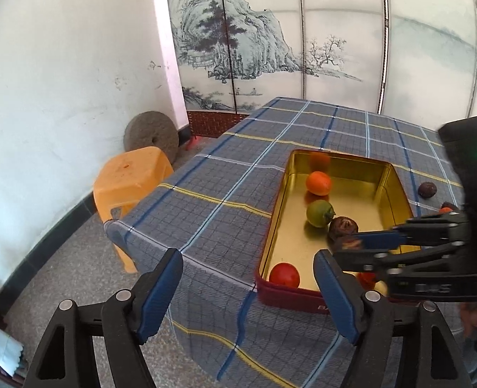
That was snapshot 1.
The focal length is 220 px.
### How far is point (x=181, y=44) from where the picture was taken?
1.30 m

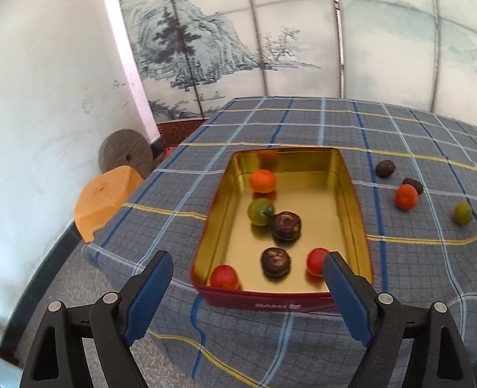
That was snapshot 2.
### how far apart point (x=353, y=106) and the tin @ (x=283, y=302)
0.62 m

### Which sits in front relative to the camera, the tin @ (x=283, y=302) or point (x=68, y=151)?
the tin @ (x=283, y=302)

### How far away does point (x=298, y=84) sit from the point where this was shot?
1.03 m

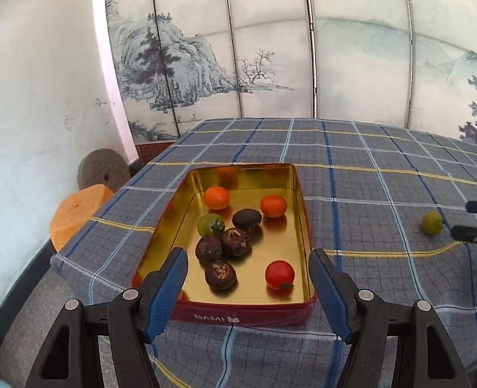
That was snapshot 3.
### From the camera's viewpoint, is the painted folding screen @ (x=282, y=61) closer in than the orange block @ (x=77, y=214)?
no

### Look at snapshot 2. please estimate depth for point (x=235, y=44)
1.06 m

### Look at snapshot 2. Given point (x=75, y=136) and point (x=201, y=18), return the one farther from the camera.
point (x=75, y=136)

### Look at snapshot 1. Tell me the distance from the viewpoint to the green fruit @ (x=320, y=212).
0.26 m

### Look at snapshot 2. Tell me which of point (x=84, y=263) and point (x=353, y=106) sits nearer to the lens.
point (x=353, y=106)

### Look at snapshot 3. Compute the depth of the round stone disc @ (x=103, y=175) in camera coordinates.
1.40 m

